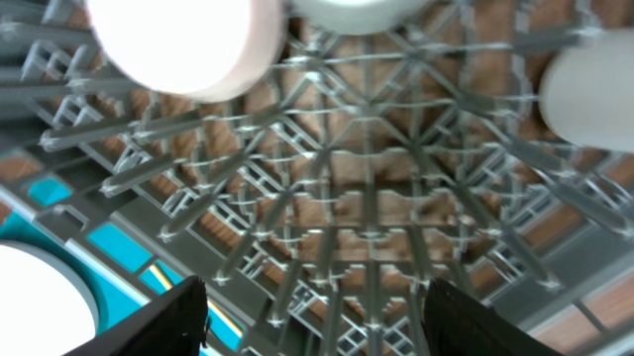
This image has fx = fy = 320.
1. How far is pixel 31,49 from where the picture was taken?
about 27.8 centimetres
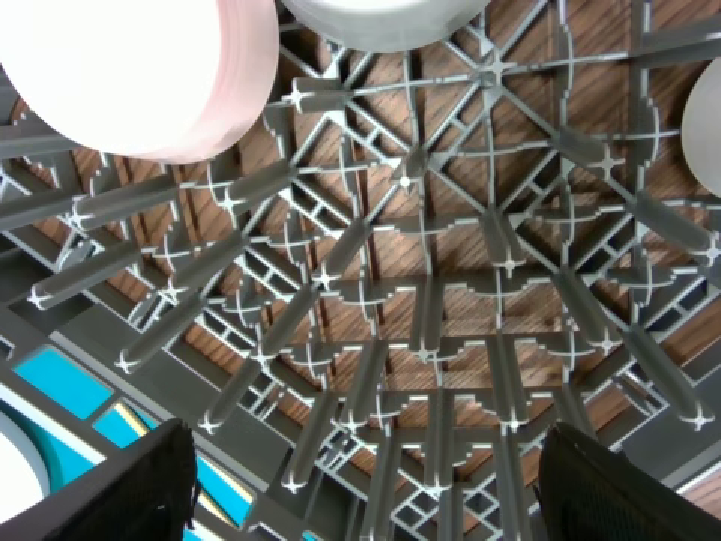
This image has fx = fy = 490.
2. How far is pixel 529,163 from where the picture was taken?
about 25.6 centimetres
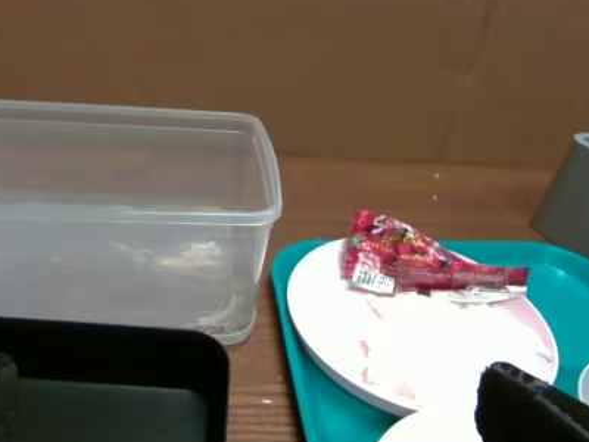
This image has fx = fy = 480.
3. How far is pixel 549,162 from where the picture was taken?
about 69.2 centimetres
